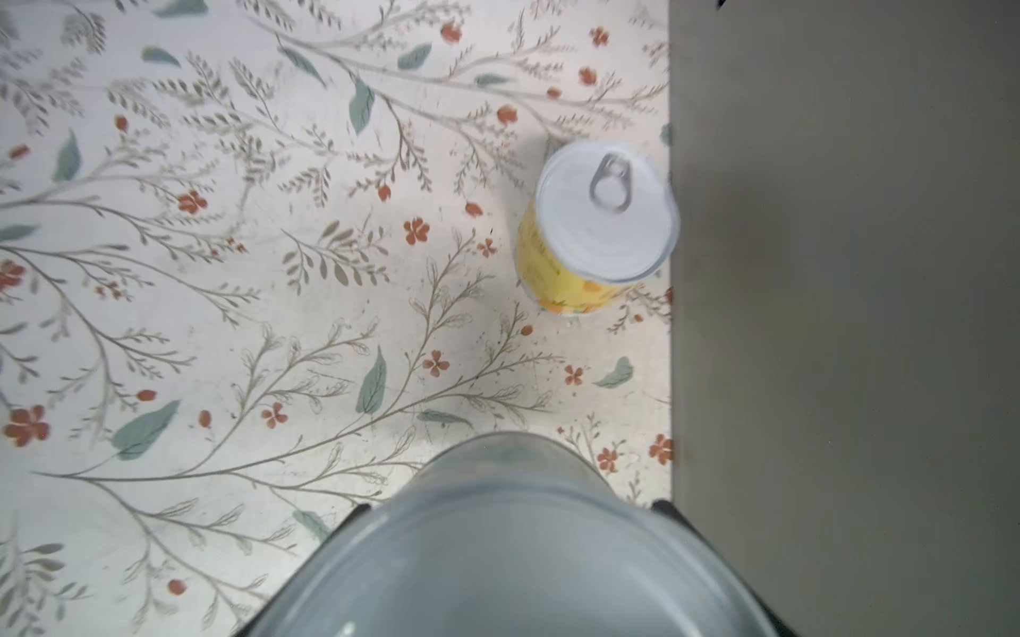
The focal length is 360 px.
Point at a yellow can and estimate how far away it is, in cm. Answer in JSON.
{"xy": [600, 226], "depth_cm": 17.8}
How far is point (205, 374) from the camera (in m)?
0.190
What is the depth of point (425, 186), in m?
0.233
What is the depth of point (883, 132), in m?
0.126
